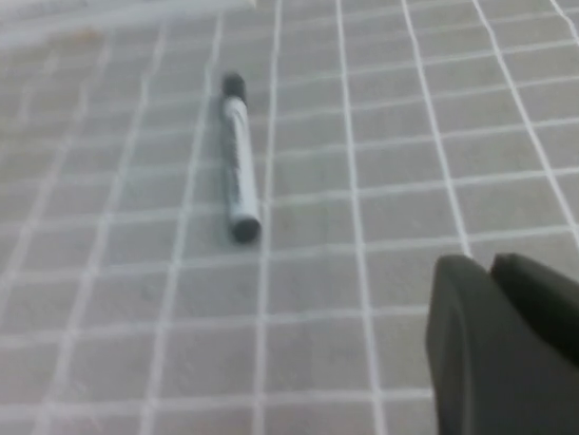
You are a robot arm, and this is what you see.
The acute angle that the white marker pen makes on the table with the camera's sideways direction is 84 degrees.
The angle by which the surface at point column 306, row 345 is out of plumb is 90 degrees.
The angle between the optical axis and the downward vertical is 46 degrees.
